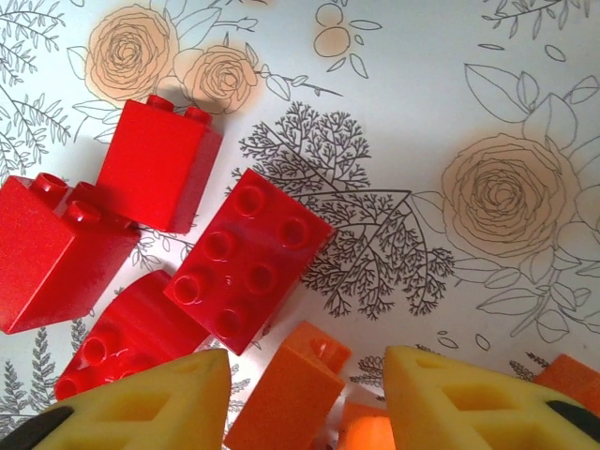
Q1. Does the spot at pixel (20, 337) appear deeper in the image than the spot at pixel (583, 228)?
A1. Yes.

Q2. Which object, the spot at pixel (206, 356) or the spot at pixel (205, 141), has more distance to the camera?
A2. The spot at pixel (205, 141).

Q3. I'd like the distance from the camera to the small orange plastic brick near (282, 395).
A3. 96 mm.

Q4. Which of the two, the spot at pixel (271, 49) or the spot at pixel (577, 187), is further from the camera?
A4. The spot at pixel (271, 49).

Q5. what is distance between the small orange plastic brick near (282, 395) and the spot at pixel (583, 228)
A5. 102 mm.

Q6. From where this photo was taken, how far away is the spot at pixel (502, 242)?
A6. 114 mm.

